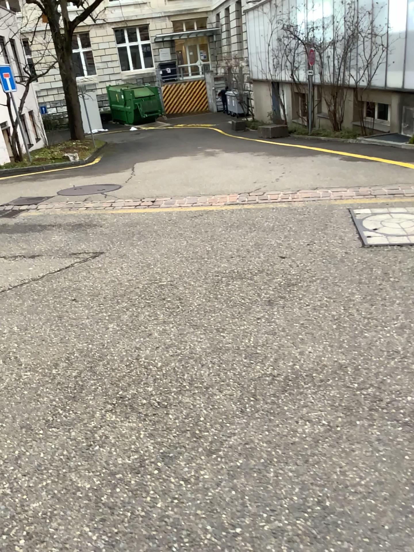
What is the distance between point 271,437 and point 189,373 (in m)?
0.63

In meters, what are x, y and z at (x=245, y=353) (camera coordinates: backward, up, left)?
(-2.60, -0.48, -0.23)

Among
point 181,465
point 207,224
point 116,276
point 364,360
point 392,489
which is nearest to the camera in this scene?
point 392,489

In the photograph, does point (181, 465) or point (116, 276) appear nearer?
point (181, 465)

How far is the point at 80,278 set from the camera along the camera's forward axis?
379 centimetres

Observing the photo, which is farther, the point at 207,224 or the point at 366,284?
the point at 207,224

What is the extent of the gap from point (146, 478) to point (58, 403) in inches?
28.5

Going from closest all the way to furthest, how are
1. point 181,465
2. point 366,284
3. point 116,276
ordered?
point 181,465, point 366,284, point 116,276

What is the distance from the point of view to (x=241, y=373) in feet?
8.00

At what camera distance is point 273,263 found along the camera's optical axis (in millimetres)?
3762

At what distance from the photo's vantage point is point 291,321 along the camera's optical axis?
288cm

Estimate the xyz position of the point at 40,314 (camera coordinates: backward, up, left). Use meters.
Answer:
(-3.23, -0.32, 1.17)

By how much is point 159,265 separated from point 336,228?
177 centimetres

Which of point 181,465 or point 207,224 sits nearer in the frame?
point 181,465

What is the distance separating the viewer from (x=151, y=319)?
305 centimetres

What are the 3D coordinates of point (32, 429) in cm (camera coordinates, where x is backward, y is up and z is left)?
(-217, -76, 83)

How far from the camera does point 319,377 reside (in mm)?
2355

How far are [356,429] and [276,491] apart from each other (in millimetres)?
497

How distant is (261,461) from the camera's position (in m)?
1.87

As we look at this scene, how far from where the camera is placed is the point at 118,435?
208 centimetres

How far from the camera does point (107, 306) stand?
327cm

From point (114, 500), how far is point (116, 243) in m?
3.03

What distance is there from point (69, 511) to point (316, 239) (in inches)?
123
